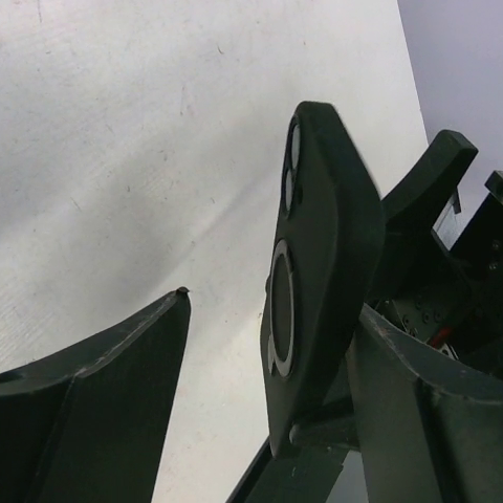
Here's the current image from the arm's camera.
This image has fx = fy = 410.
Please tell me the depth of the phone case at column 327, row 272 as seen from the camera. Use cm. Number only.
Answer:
11.3
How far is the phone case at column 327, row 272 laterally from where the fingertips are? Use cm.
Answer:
1.9 to the right
